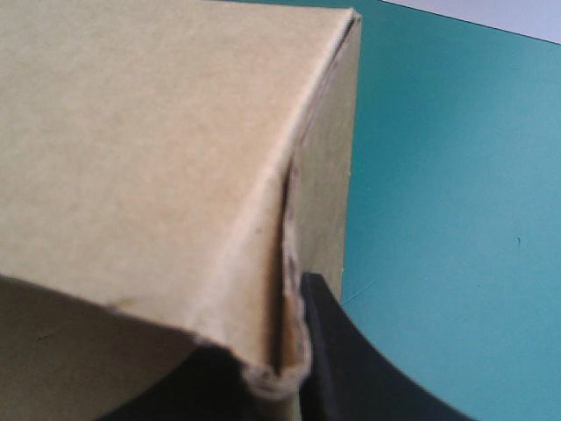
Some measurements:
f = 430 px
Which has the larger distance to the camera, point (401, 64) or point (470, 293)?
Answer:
point (401, 64)
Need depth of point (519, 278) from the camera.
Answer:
25.2 cm
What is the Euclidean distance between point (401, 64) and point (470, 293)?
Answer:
21.7 cm
